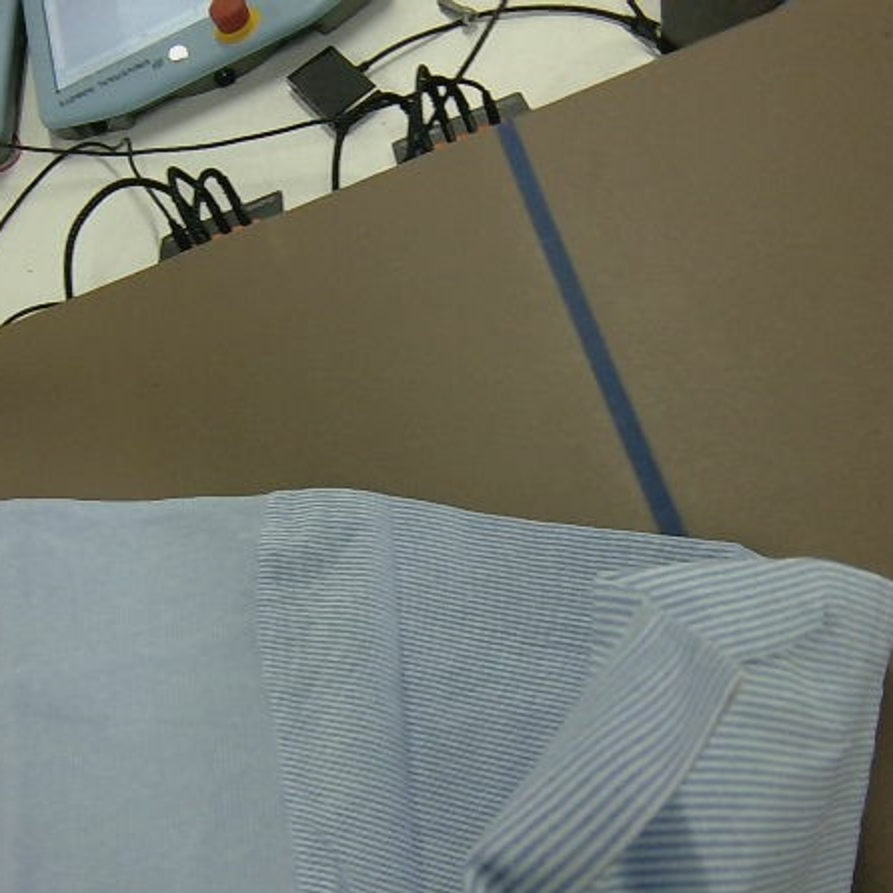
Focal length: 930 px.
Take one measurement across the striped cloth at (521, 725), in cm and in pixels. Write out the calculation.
Actual span ≈ 22.0 cm
Opposite edges: (275, 725), (873, 725)
Apparent span = 873 − 275 = 598 px
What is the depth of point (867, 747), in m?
0.298
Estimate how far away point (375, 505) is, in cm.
41.7
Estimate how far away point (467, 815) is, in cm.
35.2
